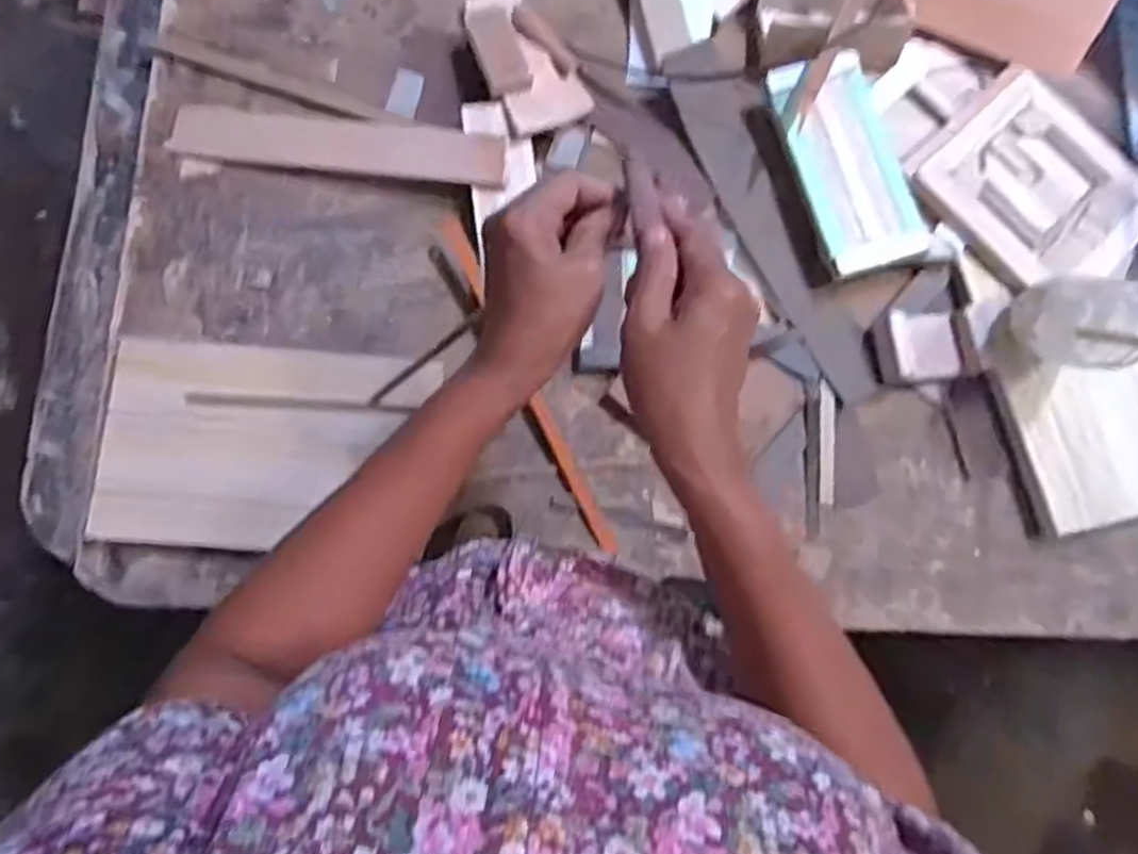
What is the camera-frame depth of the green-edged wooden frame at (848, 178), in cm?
62.0
